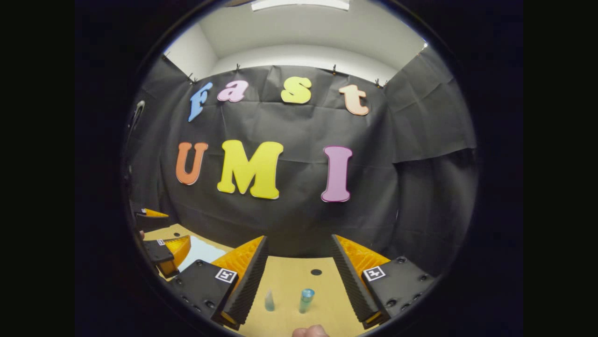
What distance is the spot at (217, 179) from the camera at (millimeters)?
801
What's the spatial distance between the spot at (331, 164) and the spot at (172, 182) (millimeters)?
1079
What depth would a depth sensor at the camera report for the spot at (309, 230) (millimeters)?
789
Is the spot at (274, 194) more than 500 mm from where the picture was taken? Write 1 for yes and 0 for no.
1
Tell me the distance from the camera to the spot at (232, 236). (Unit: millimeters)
802
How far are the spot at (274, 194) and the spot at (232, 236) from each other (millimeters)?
394
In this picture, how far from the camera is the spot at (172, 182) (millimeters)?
830
